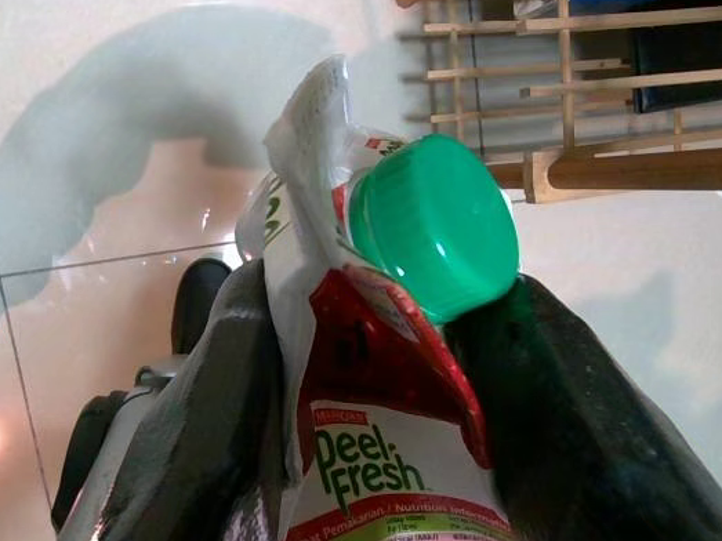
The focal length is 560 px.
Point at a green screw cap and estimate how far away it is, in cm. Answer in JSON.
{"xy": [431, 225], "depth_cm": 7.1}
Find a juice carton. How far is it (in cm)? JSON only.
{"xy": [365, 476], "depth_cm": 8.8}
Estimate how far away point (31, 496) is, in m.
0.634
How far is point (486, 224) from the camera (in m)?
0.076
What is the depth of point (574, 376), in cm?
6.4
